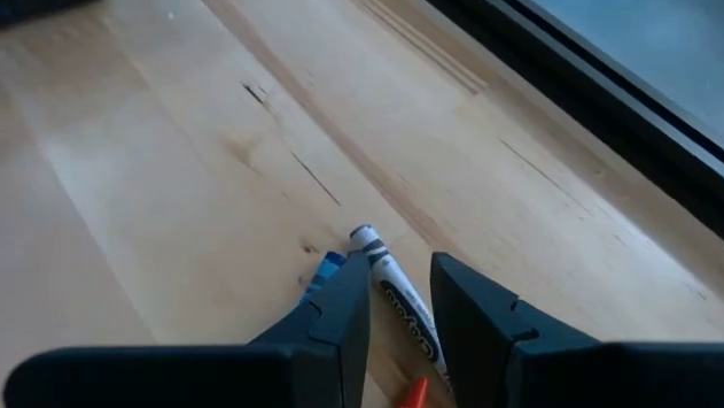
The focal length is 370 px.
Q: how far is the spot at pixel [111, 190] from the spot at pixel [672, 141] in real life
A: 21.4 cm.
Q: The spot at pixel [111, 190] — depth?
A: 13.3 cm.
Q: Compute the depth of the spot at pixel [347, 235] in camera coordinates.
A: 13.3 cm.
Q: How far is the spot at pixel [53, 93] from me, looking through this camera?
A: 15.0 cm.
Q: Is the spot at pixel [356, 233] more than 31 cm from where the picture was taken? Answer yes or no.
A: No.
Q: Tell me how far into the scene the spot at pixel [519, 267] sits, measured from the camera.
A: 13.2 cm.
